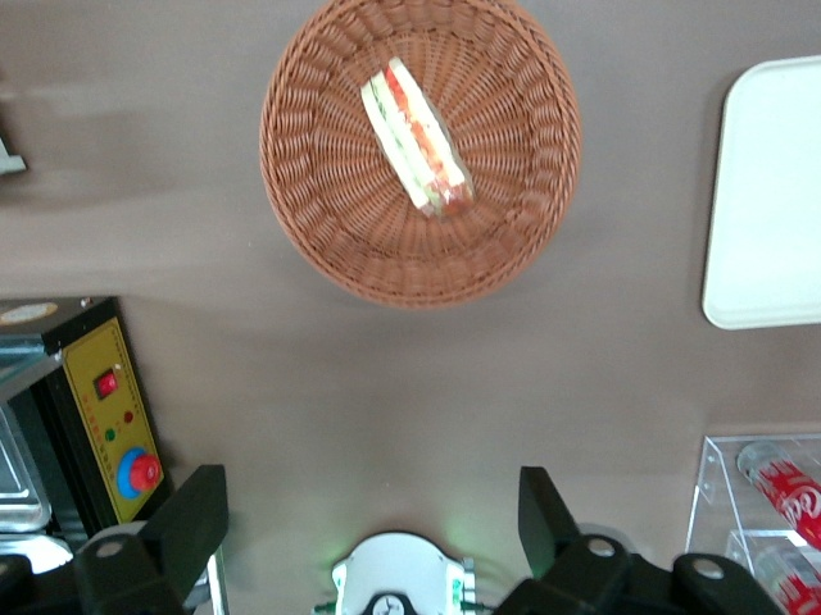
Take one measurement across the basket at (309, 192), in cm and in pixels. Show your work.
Real size ≈ 29.2 cm
Edges: (261, 153), (580, 153)
Size in the image = 580 - 261 = 319 px
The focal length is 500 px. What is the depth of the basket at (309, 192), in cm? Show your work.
Distance from the camera = focal length · real size / size in the image = 500 · 29.2 / 319 = 45.8 cm
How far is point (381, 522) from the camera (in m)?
0.69
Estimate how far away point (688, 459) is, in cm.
62.3
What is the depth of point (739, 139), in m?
0.48
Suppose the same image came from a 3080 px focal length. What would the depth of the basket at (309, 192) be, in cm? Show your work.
Distance from the camera = focal length · real size / size in the image = 3080 · 29.2 / 319 = 281.9 cm
